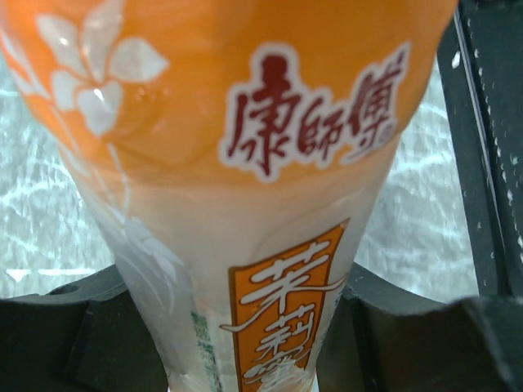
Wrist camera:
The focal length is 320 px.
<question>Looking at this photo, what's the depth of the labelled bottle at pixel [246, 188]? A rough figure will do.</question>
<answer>5 cm.</answer>
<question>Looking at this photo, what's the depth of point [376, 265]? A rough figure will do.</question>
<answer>26 cm.</answer>
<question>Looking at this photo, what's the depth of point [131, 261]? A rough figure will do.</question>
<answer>7 cm.</answer>
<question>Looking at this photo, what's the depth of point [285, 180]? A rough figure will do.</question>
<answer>5 cm.</answer>
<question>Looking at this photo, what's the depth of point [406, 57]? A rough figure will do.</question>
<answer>5 cm.</answer>
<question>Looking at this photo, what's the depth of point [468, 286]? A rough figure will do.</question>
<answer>25 cm.</answer>
